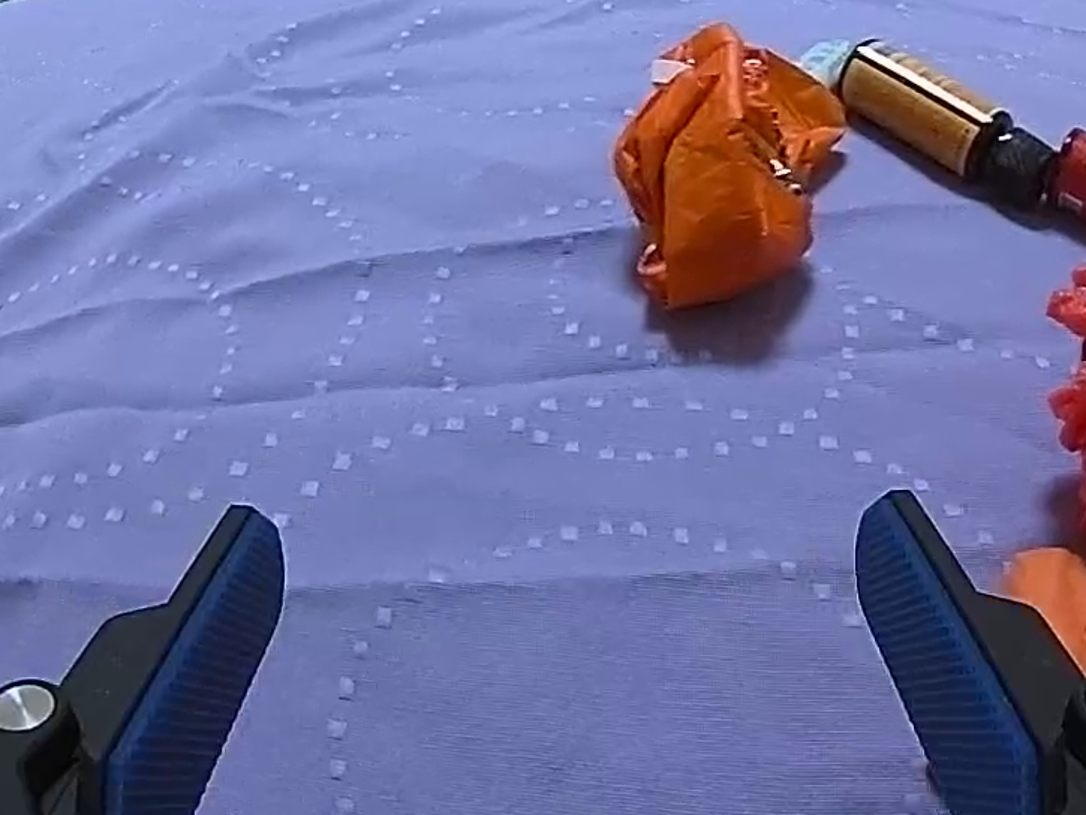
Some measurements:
Check whether the orange bag @ (716,158) measures more than 0.04 meters from side to side. Yes or no?
Yes.

